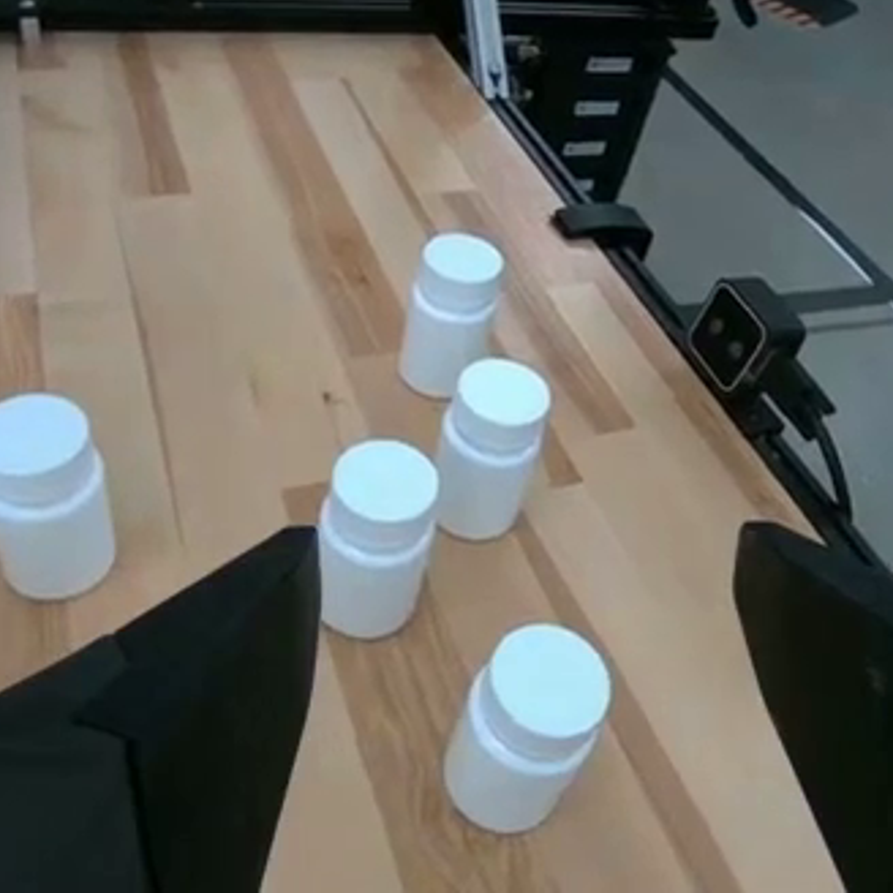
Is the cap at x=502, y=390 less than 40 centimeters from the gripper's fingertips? yes
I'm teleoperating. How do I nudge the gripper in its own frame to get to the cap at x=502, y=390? right: 0.6 centimeters, down: 5.1 centimeters, forward: 22.1 centimeters
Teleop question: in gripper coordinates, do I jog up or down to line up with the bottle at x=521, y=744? down
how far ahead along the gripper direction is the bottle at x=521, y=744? ~10.5 centimeters
